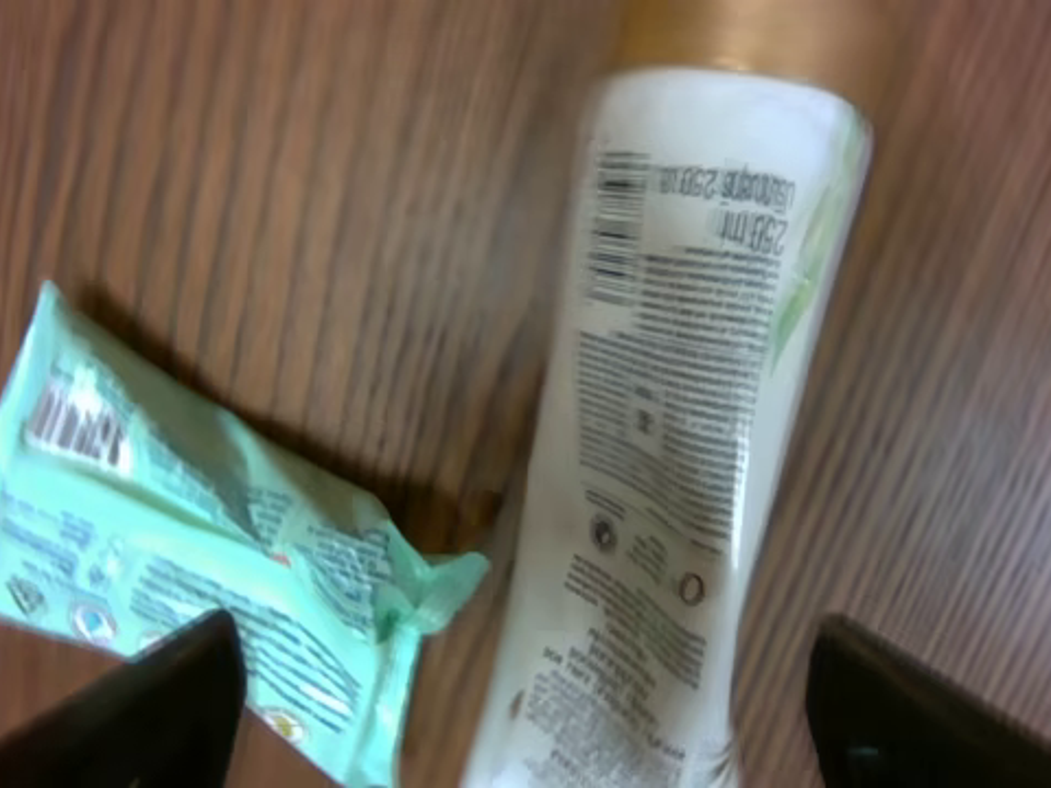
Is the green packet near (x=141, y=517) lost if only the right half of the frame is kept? yes
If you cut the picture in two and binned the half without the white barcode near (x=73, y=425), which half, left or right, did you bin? right
